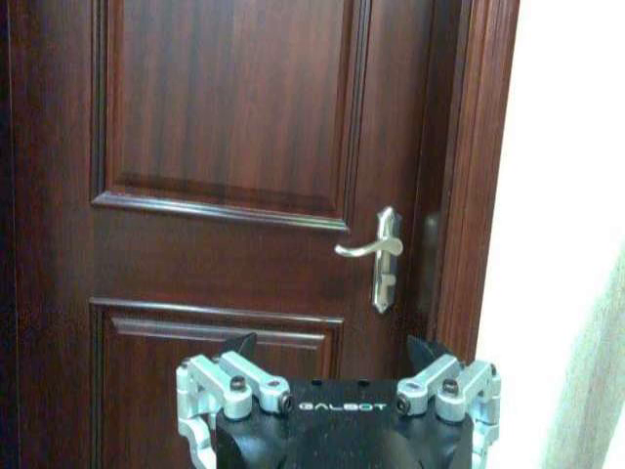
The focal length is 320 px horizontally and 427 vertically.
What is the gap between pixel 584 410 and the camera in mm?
540

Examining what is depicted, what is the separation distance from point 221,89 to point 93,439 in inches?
20.54

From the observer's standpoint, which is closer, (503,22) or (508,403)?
(503,22)

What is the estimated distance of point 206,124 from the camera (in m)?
0.53

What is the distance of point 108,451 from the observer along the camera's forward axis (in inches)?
22.66

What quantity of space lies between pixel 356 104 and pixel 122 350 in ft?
1.72

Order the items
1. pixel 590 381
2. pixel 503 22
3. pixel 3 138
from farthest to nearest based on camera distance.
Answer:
pixel 590 381 > pixel 3 138 > pixel 503 22

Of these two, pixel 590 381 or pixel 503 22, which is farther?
pixel 590 381

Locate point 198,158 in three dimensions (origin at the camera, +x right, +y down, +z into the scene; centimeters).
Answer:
(-20.1, -10.1, 53.7)

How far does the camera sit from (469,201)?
46.5 cm

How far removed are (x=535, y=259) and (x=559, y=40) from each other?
250 millimetres

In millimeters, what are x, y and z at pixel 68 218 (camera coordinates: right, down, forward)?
(-414, -25, 525)

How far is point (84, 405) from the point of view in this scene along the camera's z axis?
561mm

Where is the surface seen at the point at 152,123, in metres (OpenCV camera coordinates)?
(-0.273, -0.143, 0.525)

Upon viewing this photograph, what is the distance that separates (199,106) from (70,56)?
204mm

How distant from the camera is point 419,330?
1.733ft

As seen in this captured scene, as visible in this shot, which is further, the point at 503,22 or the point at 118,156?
the point at 118,156

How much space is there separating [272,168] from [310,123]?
0.09 metres

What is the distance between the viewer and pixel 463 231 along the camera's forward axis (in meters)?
0.47

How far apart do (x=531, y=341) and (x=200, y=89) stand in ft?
2.06

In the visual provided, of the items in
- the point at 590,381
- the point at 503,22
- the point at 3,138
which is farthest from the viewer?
the point at 590,381

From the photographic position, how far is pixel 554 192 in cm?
49.6

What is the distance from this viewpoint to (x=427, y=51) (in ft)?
1.79
